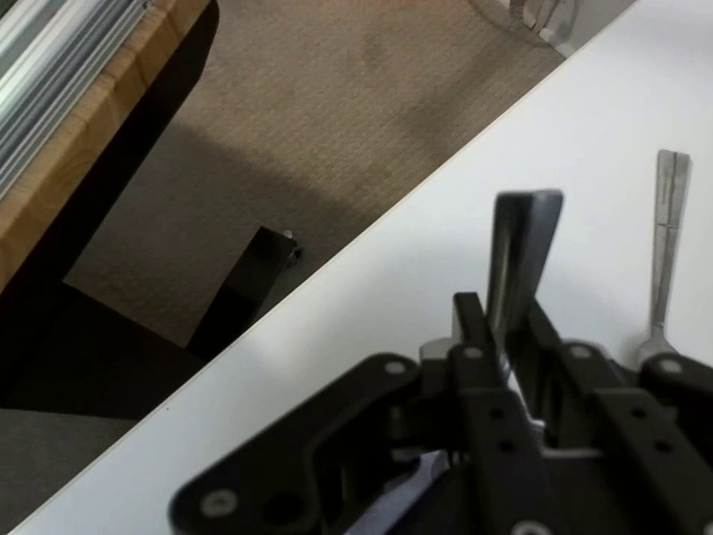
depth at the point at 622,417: 93 mm.
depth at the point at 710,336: 308 mm.
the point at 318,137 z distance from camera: 1304 mm.
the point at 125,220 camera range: 1219 mm.
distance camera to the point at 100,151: 391 mm.
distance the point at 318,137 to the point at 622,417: 1264 mm.
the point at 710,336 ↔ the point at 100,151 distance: 412 mm.
